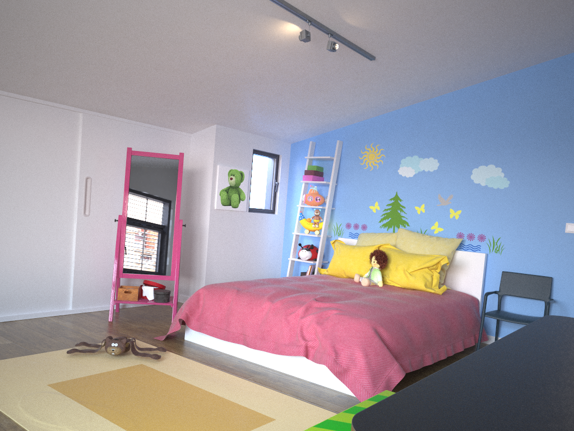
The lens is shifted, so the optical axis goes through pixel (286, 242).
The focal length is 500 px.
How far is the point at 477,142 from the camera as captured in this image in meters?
4.53

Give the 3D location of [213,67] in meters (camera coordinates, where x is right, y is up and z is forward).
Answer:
(-0.55, 1.30, 3.67)

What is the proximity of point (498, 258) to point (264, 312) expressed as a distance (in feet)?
7.64

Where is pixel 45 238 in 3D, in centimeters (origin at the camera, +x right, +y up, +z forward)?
(-199, 4, 410)

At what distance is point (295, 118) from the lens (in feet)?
16.3

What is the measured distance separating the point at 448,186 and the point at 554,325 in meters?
3.41

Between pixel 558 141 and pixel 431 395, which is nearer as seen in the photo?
pixel 431 395

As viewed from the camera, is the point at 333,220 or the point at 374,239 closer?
the point at 374,239

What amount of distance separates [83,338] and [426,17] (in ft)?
10.7

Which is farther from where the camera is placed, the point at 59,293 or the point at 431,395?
the point at 59,293

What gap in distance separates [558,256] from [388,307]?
70.1 inches

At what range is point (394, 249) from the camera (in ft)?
14.7

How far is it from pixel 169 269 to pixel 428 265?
223cm

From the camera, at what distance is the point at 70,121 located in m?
4.17

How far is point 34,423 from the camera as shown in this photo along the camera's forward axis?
2.19 m

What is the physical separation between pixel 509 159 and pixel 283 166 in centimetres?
246

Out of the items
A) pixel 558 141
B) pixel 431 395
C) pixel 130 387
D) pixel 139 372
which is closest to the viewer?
pixel 431 395

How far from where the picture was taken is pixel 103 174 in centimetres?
443

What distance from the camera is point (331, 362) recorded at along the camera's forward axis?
9.01ft

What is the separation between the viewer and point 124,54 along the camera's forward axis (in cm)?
335

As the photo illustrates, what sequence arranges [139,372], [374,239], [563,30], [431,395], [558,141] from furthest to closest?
1. [374,239]
2. [558,141]
3. [563,30]
4. [139,372]
5. [431,395]

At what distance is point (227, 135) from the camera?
5.05 m

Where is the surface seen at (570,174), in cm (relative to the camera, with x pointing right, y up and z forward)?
(232, 56, 406)
